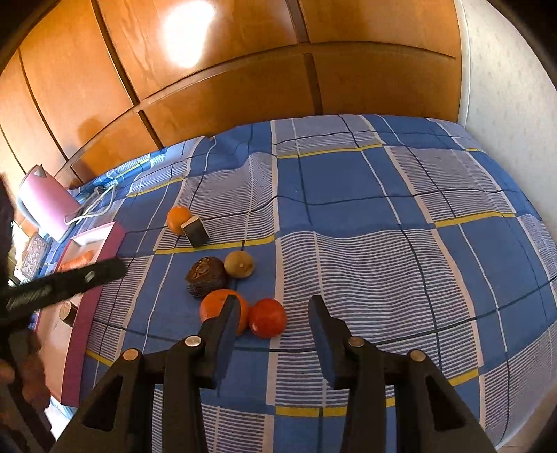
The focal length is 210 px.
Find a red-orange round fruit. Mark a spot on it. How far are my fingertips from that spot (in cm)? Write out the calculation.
Where the fingertips would meet: pixel (276, 301), depth ≈ 12.9 cm
Red-orange round fruit: pixel (267, 315), depth ≈ 14.4 cm
Forward = object depth - fingertip depth = 14.4 - 12.9 = 1.5 cm
Right of the fingertips ≈ -0.6 cm
Down from the fingertips ≈ 1.4 cm
Distance = √(forward² + right² + down²) = √(1.5² + (-0.6)² + 1.4²) = 2.1 cm
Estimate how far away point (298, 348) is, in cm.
14.0
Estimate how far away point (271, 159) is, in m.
0.283
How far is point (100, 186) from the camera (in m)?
0.489
